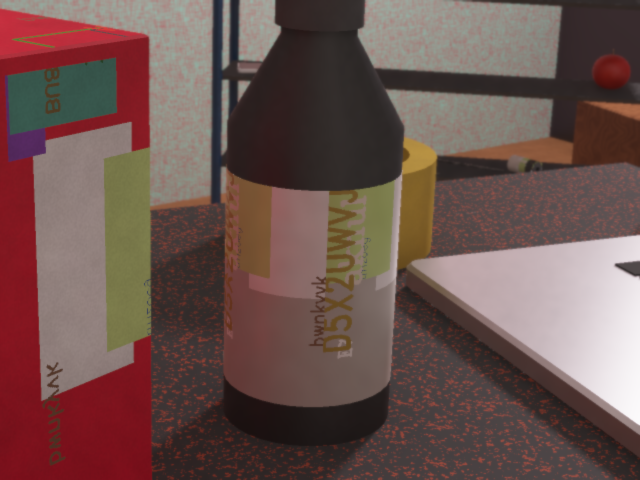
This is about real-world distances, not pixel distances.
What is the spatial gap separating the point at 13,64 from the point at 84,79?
2.4cm

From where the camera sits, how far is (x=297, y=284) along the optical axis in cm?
42.6

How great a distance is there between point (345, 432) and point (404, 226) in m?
0.189

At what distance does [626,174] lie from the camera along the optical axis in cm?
81.0

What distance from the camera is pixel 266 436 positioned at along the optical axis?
1.466 feet

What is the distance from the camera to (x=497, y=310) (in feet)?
1.778

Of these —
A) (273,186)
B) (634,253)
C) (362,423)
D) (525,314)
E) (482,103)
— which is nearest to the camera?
(273,186)

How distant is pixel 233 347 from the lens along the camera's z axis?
0.449 meters

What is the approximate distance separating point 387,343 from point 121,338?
0.119 meters

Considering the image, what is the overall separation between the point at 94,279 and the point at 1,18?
8.0 cm

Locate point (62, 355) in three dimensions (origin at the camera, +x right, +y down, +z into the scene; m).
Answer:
(-0.070, 0.031, 0.347)

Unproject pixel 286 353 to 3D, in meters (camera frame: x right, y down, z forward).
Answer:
(-0.011, 0.038, 0.435)

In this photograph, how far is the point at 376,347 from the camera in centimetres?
44.5

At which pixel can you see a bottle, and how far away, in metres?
(311, 235), 0.420 metres

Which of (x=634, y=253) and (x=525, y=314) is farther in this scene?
(x=634, y=253)

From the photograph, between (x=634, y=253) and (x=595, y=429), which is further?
(x=634, y=253)

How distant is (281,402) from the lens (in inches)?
17.35

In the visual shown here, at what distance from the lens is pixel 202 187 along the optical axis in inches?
140.32
